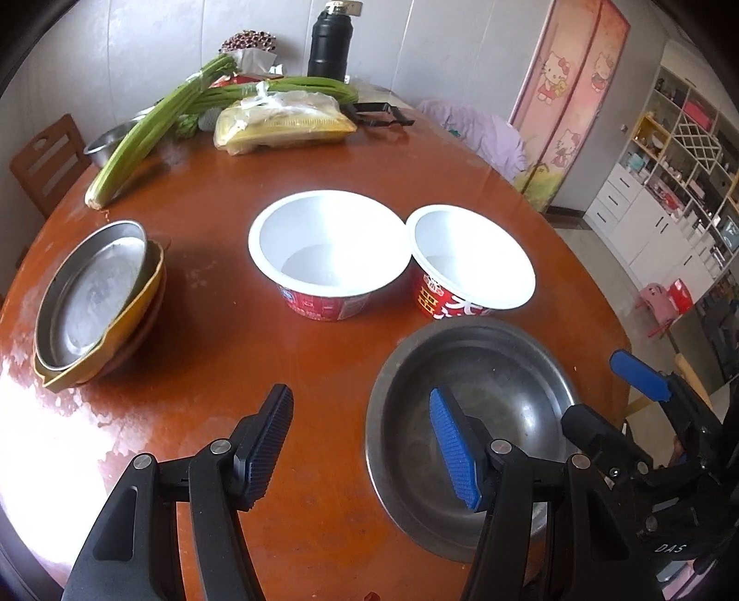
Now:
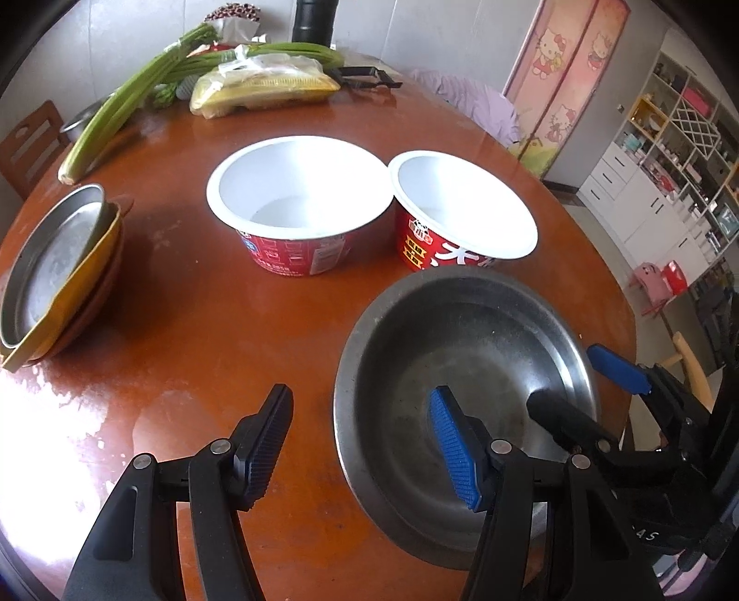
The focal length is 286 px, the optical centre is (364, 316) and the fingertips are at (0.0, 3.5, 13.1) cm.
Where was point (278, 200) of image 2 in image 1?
[306, 248]
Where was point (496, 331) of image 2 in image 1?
[497, 369]
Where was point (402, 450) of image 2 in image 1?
[414, 469]
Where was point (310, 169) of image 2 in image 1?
[336, 222]
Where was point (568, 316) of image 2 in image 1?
[562, 352]
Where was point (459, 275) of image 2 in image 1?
[466, 324]
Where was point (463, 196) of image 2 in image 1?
[471, 246]
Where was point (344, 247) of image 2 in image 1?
[368, 297]
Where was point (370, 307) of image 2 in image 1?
[393, 354]
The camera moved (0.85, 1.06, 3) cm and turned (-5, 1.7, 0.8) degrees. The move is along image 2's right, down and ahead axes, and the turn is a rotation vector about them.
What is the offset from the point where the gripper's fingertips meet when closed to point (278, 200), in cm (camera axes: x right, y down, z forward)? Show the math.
In image 1: (306, 248)
Lens distortion: too large to triangulate
Depth by eye ≈ 19.4 cm
Right of the camera ≈ -6.4 cm
Down from the camera ≈ -8.7 cm
From the fingertips = (right, down, depth) - fingertips = (-6.4, -8.7, 19.4) - (0.0, 3.5, 13.1) = (-6.4, -12.2, 6.3) cm
Is that point where the fingertips would close? no
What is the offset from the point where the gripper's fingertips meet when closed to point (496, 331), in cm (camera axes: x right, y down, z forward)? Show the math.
In image 1: (497, 369)
Lens distortion: too large to triangulate
Depth by eye ≈ 14.9 cm
Right of the camera ≈ 7.5 cm
Down from the camera ≈ 0.8 cm
From the fingertips = (right, down, depth) - fingertips = (7.5, 0.8, 14.9) - (0.0, 3.5, 13.1) = (7.5, -2.7, 1.8) cm
Is that point where the fingertips would close? no
